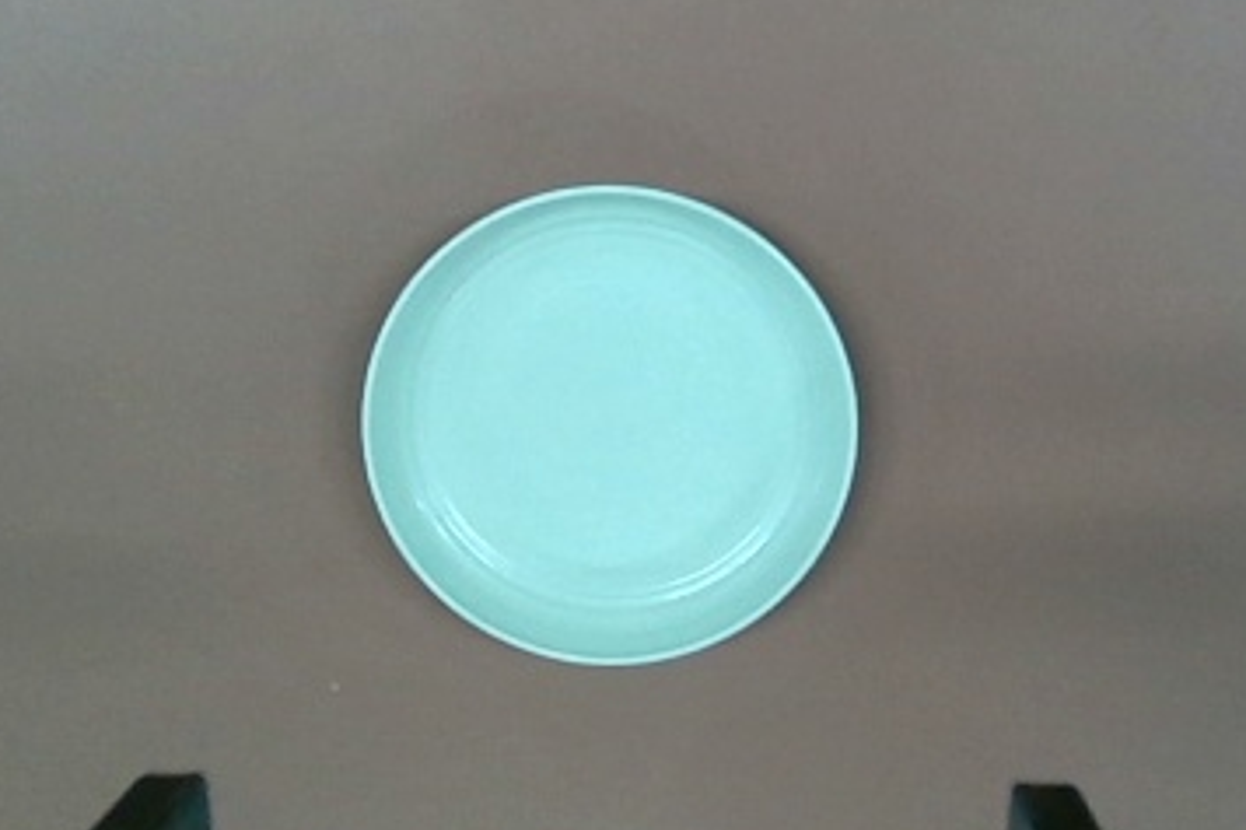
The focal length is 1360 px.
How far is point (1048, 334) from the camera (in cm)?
56.1
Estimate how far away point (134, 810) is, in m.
0.138
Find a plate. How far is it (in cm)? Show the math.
Position in the image: (607, 400)
Opposite edges: (362, 425), (855, 425)
Size in pixels = 855 - 362 = 493 px
Physical size ≈ 19.8 cm
Distance from the camera = focal length * physical size / size in pixels = 1360 * 19.8 / 493 = 54.6 cm
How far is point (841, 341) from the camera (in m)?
0.536
